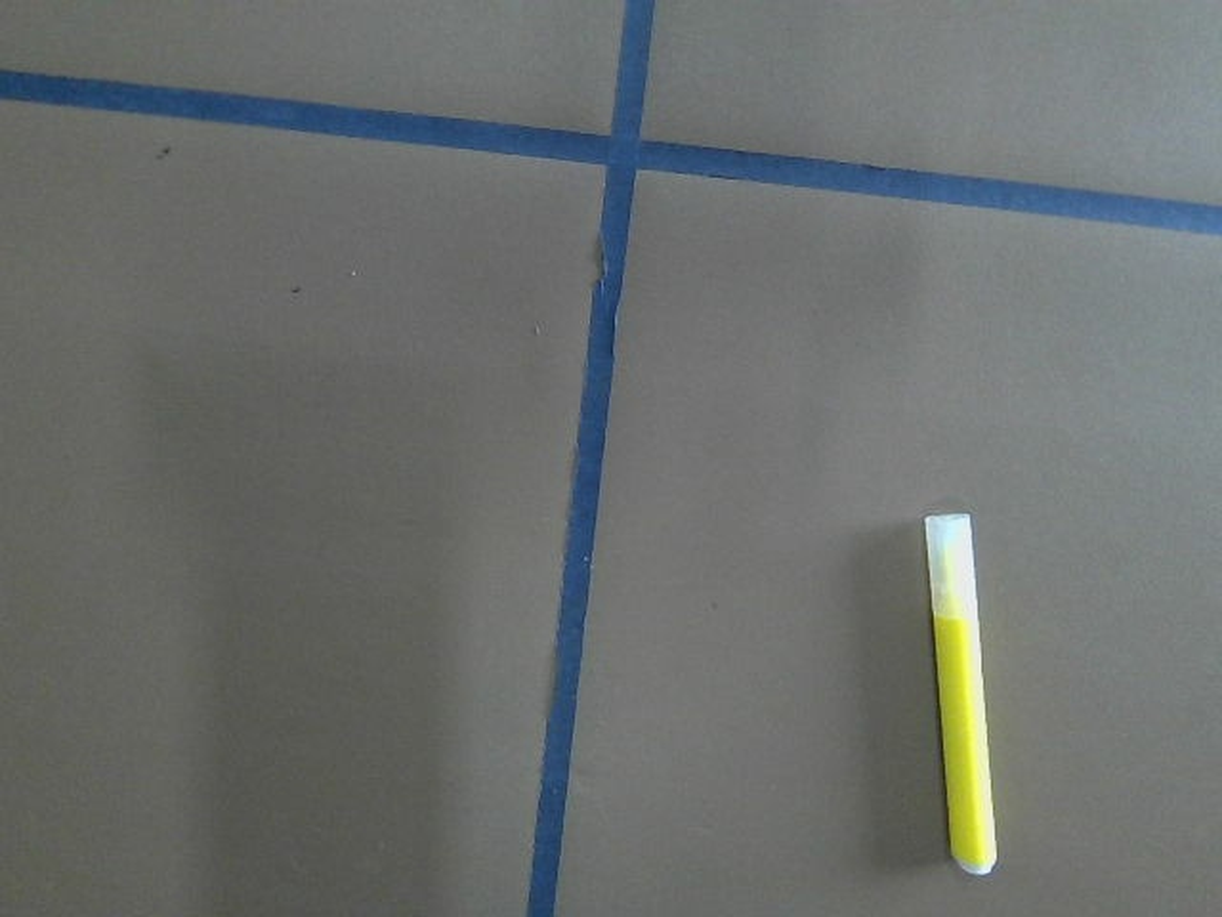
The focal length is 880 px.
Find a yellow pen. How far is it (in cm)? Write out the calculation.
Pixel: (959, 694)
Endpoints: (947, 514), (975, 874)
Span in the image = sqrt((975 - 947)^2 + (874 - 514)^2) = 361 px
Actual span: about 13.7 cm
Depth = focal length * actual span / span in the image = 880 * 13.7 / 361 = 33.4 cm
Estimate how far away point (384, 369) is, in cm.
31.6
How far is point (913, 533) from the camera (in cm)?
32.4
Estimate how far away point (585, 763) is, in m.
0.33
